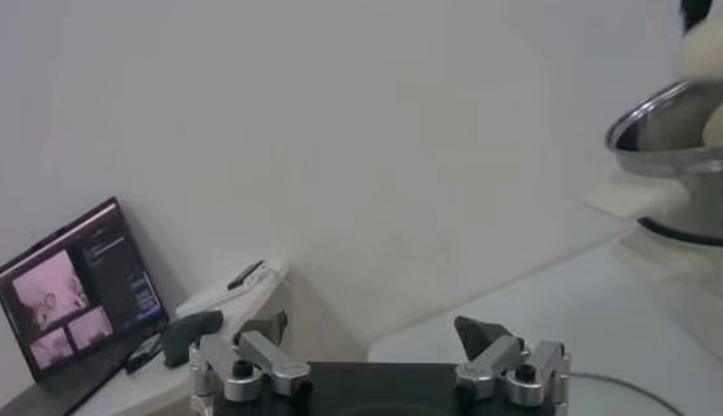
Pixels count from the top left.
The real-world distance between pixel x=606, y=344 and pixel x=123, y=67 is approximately 82 centimetres.
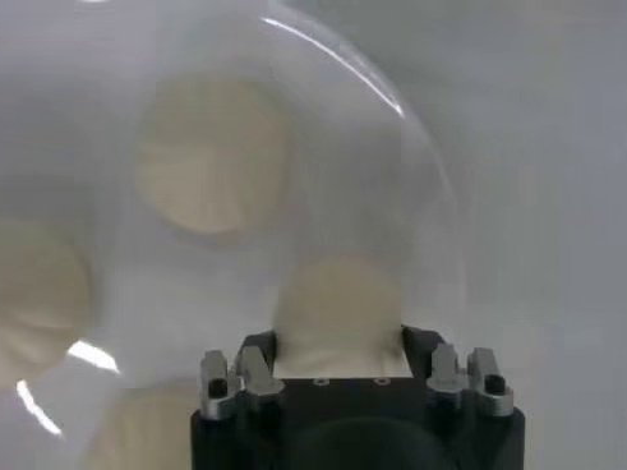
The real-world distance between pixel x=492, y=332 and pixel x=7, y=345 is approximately 30 centimetres.
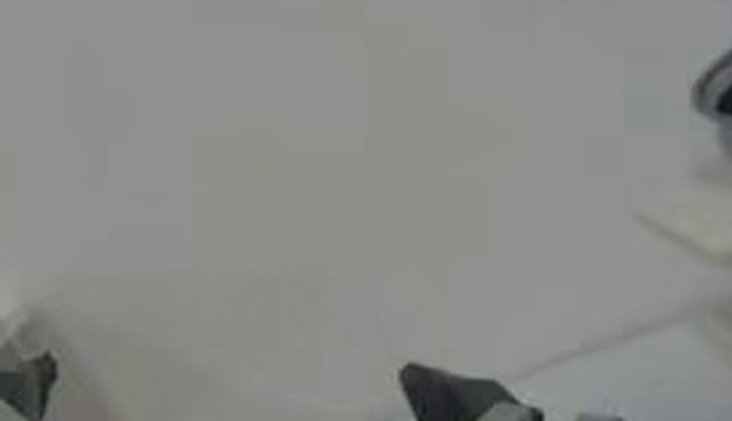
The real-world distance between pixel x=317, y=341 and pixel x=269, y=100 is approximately 20 centimetres.
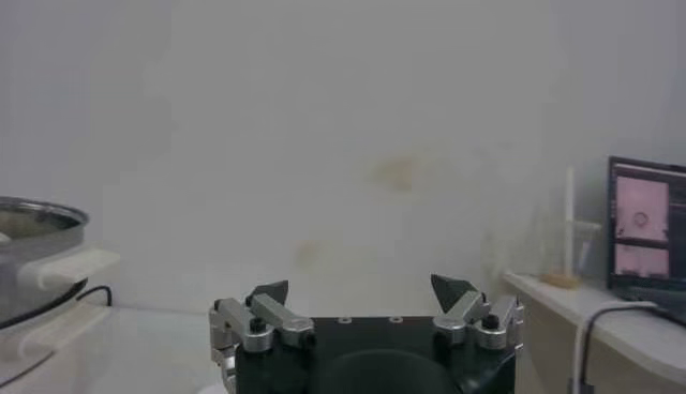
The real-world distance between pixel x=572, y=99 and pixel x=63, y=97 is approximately 96 centimetres.
